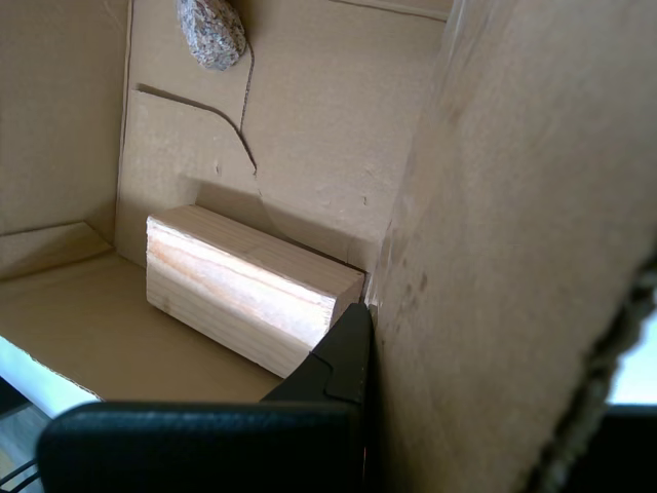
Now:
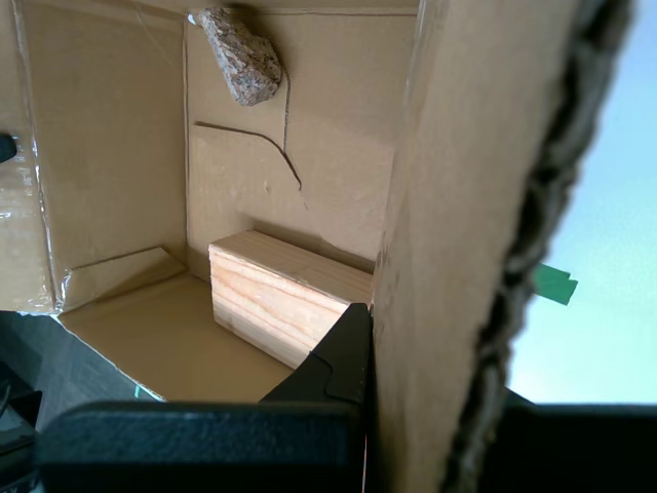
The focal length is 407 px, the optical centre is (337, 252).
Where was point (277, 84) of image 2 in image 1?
[239, 56]
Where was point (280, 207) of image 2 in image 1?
[229, 191]
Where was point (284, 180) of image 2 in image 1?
[237, 162]
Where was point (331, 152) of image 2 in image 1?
[291, 138]
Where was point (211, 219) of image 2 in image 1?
[148, 196]
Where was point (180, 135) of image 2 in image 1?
[119, 98]
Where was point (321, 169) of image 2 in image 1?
[279, 155]
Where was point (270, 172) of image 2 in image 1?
[222, 151]
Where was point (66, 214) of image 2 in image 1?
out of view
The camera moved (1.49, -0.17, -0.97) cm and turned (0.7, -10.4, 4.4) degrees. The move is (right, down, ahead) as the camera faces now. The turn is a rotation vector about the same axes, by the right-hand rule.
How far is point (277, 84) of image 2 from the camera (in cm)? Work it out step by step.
In image 1: (239, 56)
Lens distortion: small
With the camera's turn undone = (239, 56) rotated by (-0.7, 10.4, -4.4) degrees = (301, 73)
Shift in x = 301 − 277 = 24 px
Pixels from centre = 301 − 337 = -36 px
Depth = (focal length × move right − pixels from centre × move ahead) / shift = (407 × 1.49 − (-36) × (-0.97)) / 24 = (606.43 − 34.92) / 24 = 571.51 / 24 = 23.8 cm
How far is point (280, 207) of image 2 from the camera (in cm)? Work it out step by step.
In image 1: (229, 191)
Lens distortion: small
With the camera's turn undone = (229, 191) rotated by (-0.7, 10.4, -4.4) degrees = (301, 203)
Shift in x = 301 − 280 = 21 px
Pixels from centre = 301 − 337 = -36 px
Depth = (focal length × move right − pixels from centre × move ahead) / shift = (407 × 1.49 − (-36) × (-0.97)) / 21 = (606.43 − 34.92) / 21 = 571.51 / 21 = 27.2 cm
